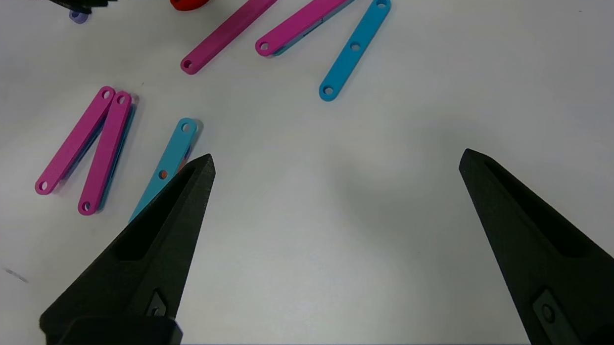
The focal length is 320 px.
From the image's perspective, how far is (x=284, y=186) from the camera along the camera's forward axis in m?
0.296

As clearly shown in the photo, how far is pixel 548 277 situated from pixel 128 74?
396 millimetres

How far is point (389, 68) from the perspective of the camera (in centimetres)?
30.2

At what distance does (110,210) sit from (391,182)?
0.274m

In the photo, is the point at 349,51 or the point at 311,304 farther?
the point at 349,51

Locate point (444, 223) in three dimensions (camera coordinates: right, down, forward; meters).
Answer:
(0.115, 0.043, 0.265)

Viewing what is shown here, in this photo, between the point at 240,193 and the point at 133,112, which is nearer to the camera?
the point at 240,193

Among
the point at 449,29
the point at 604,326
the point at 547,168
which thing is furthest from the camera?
the point at 449,29

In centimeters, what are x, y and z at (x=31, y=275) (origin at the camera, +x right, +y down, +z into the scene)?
(-27.5, 10.3, 32.3)

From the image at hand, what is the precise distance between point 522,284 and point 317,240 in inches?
8.02

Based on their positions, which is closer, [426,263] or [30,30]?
[426,263]

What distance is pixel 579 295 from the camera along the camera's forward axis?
0.213 ft

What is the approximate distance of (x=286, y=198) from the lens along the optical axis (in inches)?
11.54

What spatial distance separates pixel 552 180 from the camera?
25.8 cm

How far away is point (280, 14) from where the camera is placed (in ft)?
1.096

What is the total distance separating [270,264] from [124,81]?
253mm

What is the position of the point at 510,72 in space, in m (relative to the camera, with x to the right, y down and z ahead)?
(0.181, -0.089, 0.282)

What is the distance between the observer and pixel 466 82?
0.287 m

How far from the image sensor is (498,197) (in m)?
0.095

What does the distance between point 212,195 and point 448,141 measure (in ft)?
0.723

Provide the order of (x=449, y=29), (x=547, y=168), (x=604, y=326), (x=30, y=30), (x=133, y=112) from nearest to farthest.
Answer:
1. (x=604, y=326)
2. (x=547, y=168)
3. (x=449, y=29)
4. (x=133, y=112)
5. (x=30, y=30)

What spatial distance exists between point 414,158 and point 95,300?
258 millimetres

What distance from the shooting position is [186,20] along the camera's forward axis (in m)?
0.353
